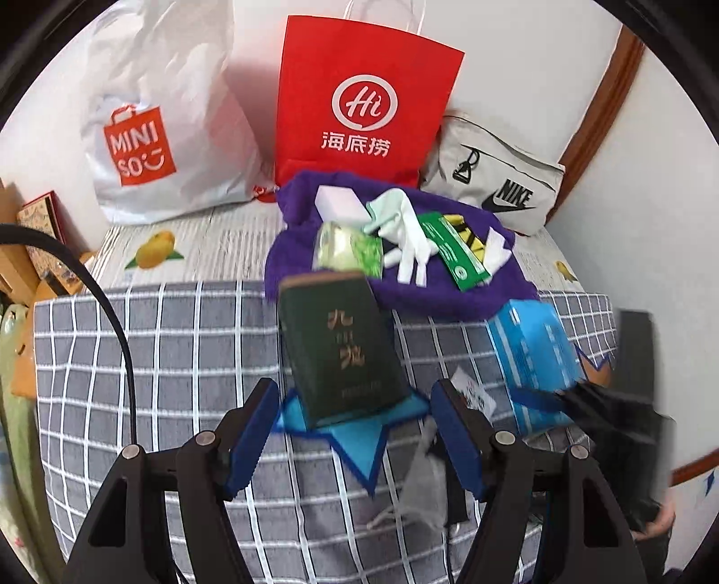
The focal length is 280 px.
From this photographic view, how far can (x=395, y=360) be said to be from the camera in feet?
0.68

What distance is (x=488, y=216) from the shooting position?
1.375 ft

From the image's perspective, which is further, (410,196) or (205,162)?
(410,196)

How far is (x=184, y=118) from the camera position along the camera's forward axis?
18.6 centimetres

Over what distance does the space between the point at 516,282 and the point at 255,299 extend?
0.35m

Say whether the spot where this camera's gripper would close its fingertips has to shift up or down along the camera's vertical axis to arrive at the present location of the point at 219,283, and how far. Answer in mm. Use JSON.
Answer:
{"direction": "up", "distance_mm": 63}

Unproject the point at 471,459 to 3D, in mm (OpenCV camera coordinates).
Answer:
(35, 45, 70)

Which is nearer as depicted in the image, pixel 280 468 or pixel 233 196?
pixel 280 468

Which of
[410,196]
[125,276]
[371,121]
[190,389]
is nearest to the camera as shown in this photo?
[190,389]

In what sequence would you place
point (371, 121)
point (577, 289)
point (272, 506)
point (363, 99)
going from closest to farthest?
point (272, 506) < point (363, 99) < point (371, 121) < point (577, 289)

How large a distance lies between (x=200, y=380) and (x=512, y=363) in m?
0.33

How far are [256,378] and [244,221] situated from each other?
0.22 metres

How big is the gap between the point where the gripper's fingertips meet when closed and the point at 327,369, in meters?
0.06

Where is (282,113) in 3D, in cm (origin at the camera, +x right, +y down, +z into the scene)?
(-9.5, -26.1, 28.7)

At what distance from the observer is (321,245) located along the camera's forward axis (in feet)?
0.91

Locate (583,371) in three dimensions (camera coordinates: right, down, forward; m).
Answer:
(0.372, 0.097, 0.327)

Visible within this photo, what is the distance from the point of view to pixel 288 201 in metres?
0.33

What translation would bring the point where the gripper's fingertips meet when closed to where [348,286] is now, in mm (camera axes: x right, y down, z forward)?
(-5, -56, 103)

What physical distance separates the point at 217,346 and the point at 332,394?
126 mm

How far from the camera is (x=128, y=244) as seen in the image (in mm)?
272

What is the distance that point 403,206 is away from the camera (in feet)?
1.04

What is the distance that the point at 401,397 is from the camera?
19.3 centimetres

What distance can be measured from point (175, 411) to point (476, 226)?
0.49m

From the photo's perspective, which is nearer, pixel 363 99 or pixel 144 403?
pixel 144 403

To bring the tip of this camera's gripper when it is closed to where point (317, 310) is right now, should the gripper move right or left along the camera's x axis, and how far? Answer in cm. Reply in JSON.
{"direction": "left", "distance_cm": 2.9}

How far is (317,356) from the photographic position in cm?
19.4

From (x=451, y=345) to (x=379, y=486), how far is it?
0.17m
